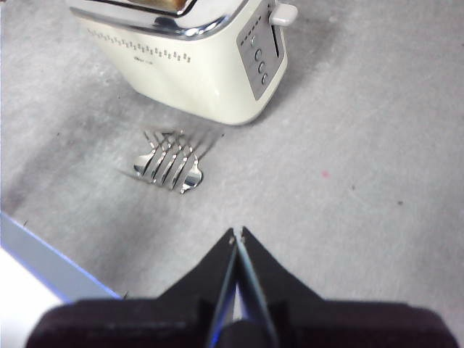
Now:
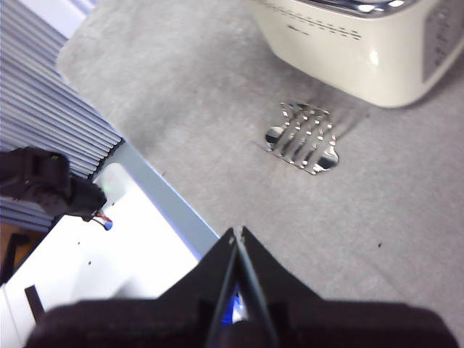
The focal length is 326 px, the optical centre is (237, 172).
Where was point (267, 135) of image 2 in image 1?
[135, 165]
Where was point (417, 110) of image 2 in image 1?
[260, 125]
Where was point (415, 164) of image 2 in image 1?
[264, 168]
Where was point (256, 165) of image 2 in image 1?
[126, 195]
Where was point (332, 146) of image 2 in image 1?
[195, 165]
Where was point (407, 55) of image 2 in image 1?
[232, 73]
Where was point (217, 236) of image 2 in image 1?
[90, 276]
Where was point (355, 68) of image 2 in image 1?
[198, 90]
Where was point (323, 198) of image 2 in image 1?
[193, 213]
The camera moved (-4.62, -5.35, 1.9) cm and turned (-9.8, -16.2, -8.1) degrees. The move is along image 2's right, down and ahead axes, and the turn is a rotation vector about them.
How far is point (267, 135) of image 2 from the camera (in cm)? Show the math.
Same point in image 1: (135, 165)
Lens distortion: small
With the camera's turn undone = (135, 165) rotated by (9.8, 16.2, 8.1) degrees = (235, 102)
Parallax in y = 102 - 135 = -33 px
Pixels from centre = 102 - 172 = -70 px
Depth = (focal length * move down - pixels from centre * move ahead) / parallax = (326 * (-5.35) - (-70) * 1.9) / (-33) = (-1744.1 - (-133)) / (-33) = -1611.1 / (-33) = 48.8 cm
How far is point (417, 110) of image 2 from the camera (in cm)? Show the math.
Same point in image 1: (260, 125)
Lens distortion: small
With the camera's turn undone = (260, 125) rotated by (9.8, 16.2, 8.1) degrees = (372, 72)
Parallax in x = 372 - 417 = -45 px
Pixels from centre = 372 - 237 = 135 px
Depth = (focal length * move right - pixels from centre * move ahead) / parallax = (326 * (-4.62) - 135 * 1.9) / (-45) = (-1506.12 - 256.5) / (-45) = -1762.62 / (-45) = 39.2 cm
